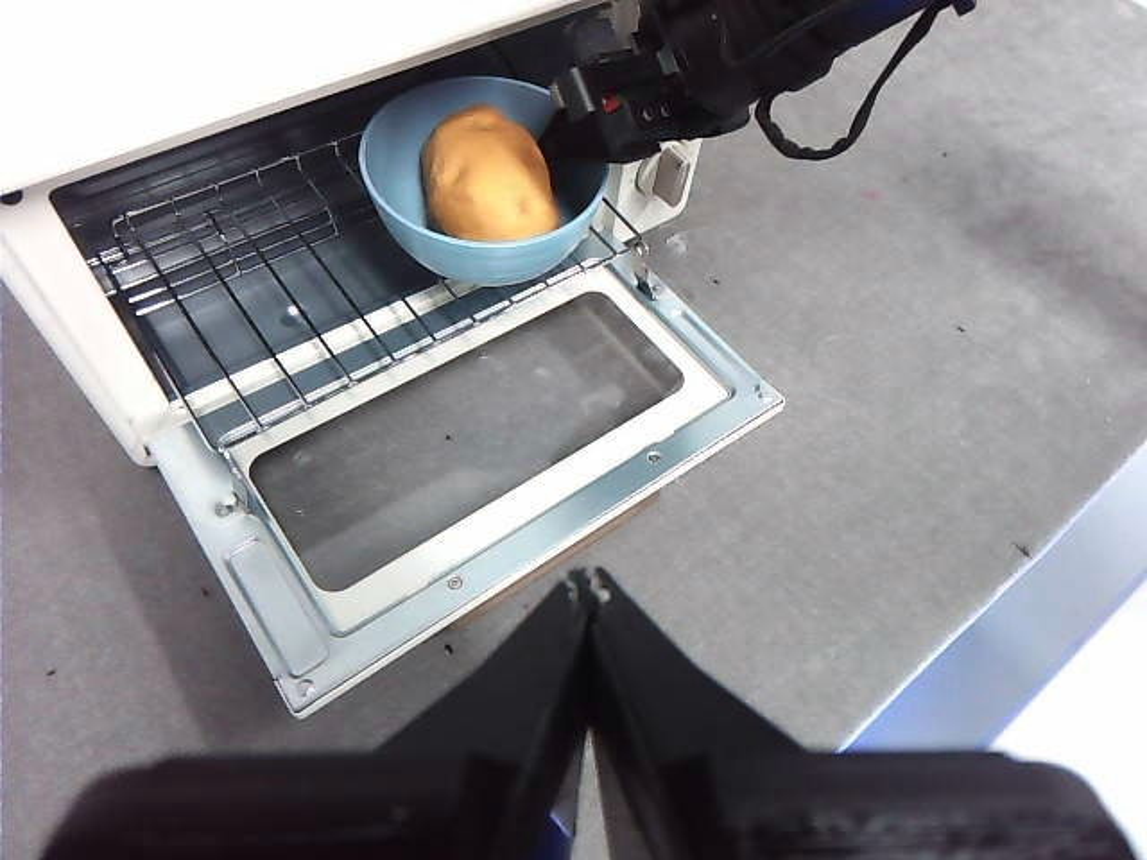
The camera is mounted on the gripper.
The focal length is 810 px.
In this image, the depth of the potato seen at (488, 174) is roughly 39.2 cm.
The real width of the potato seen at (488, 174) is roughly 6.1 cm.
